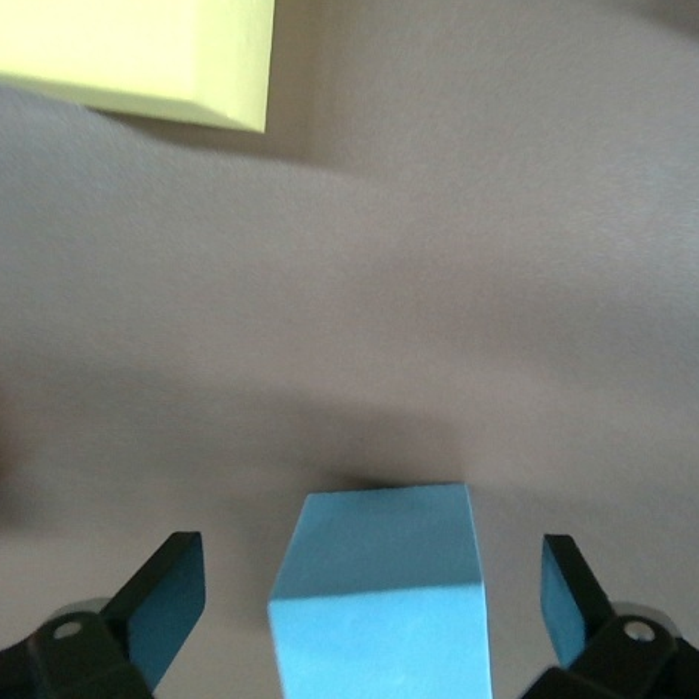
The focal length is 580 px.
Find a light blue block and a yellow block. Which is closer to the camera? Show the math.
Light blue block: pixel (379, 595), depth ≈ 15.7 cm
Yellow block: pixel (161, 52), depth ≈ 12.2 cm
Depths: 12.2 < 15.7
Answer: yellow block
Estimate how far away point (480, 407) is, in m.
0.204
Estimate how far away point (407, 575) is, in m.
0.164
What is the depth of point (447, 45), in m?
0.175
